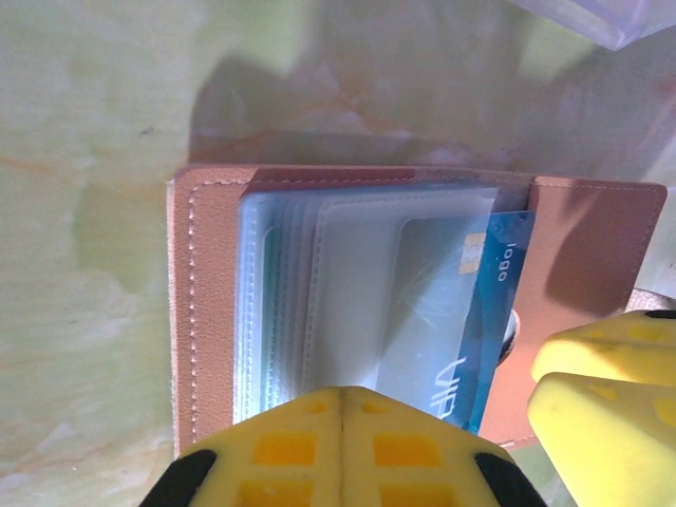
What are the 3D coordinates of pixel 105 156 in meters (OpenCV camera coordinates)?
(-0.038, -0.016, 0.068)

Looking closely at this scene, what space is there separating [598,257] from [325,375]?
4.30 inches

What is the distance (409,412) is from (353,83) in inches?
2.69

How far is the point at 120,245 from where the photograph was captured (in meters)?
0.07

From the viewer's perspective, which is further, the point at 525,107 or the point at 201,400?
the point at 525,107

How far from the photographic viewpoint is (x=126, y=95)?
0.07m

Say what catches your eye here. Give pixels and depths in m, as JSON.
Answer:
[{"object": "tan cover", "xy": [206, 317], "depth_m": 0.083}]

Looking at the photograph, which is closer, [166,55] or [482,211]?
[166,55]

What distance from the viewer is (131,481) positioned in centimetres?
9.0

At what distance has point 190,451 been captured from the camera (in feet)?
0.21

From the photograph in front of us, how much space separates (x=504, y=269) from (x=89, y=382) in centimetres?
10.5

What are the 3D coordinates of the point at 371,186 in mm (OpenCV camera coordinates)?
(7, -14, 90)

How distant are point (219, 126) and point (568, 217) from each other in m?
0.11

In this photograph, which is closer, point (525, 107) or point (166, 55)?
point (166, 55)

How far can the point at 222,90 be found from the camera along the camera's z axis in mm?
75

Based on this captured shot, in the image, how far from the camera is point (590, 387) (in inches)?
3.82

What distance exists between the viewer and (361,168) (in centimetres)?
9.2

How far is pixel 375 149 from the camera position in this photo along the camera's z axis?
0.324 feet
